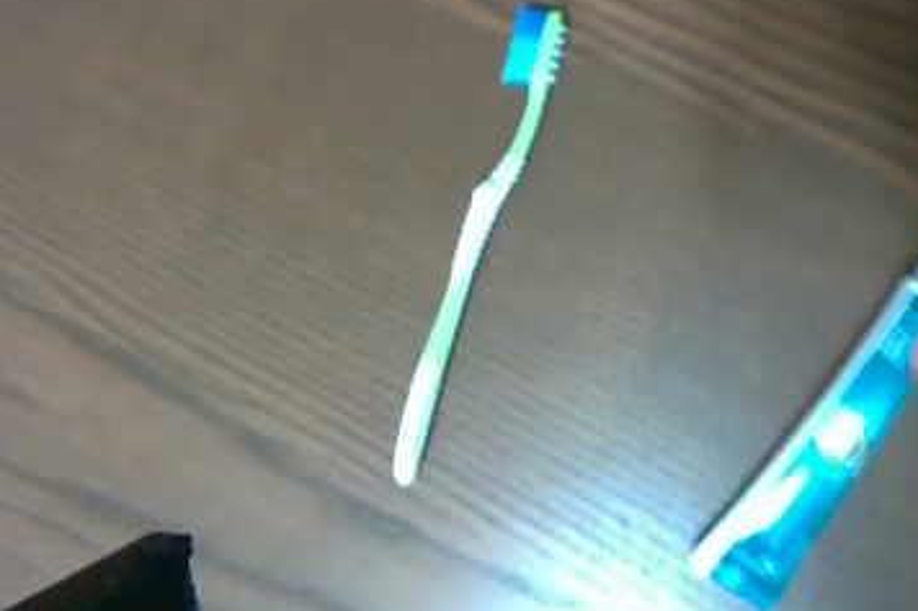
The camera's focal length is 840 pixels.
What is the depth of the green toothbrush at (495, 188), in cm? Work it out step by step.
True span ≈ 19.0 cm
Edge pixels: (409, 485), (548, 7)
Span in pixels = √((548 − 409)² + (485 − 7)²) = 498 px
Distance from the camera = focal length × true span / span in pixels = 840 × 19.0 / 498 = 32.0 cm
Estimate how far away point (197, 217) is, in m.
0.345
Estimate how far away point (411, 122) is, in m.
0.328
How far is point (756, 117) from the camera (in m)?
0.303
